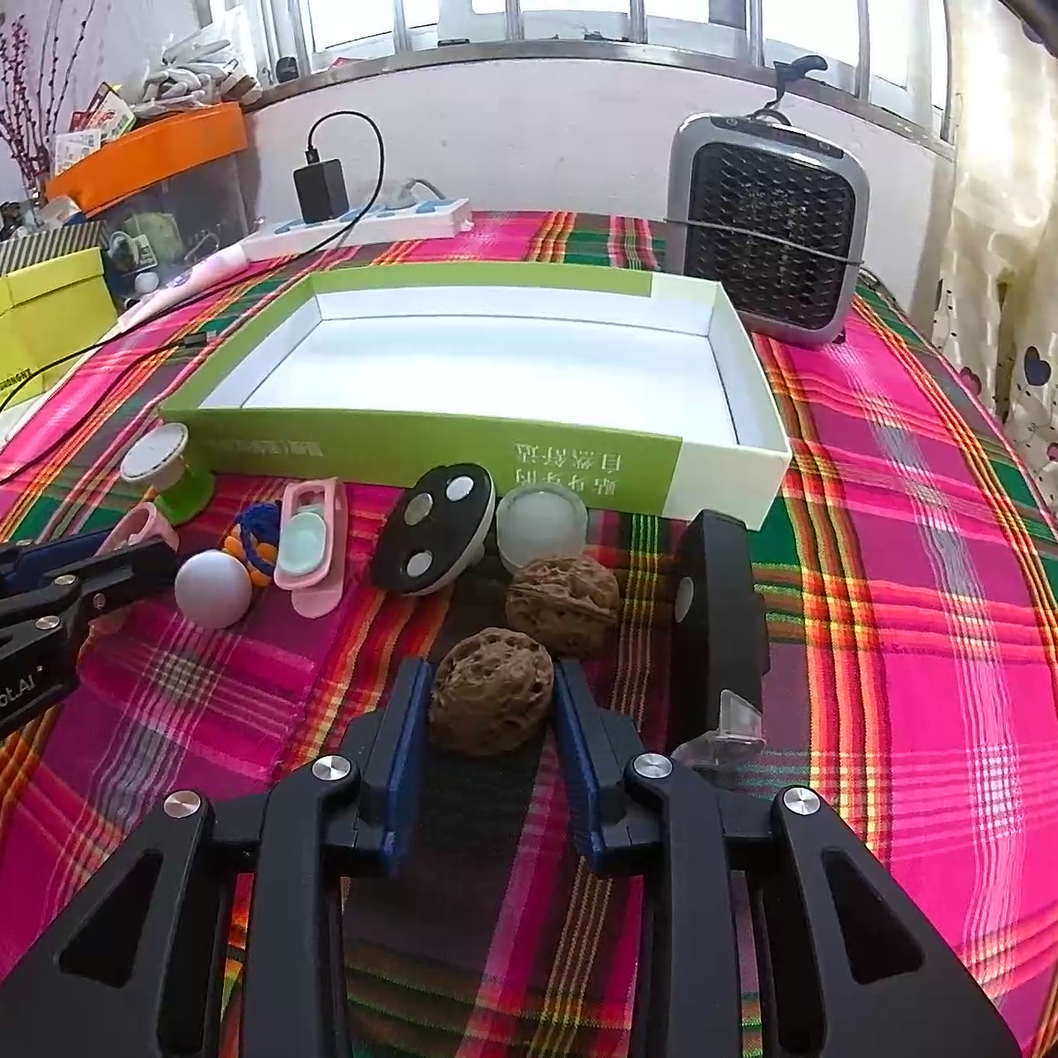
If the robot pushed the grey fan heater sideways toward the white ball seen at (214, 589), would it push to the left or right, as seen by the camera?
Left.
With only leftward moves allowed in the camera's view, which of the walnut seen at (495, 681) or the white ball should be moved to close the gap between them?
The walnut.
To grab the walnut from the side while staying clear of the grey fan heater, approach from its left or right side, camera's view?
Left.
If a second camera were placed far out along the first camera's view direction, facing back at it, which object would it see as more distant, the grey fan heater or the walnut?
The walnut.
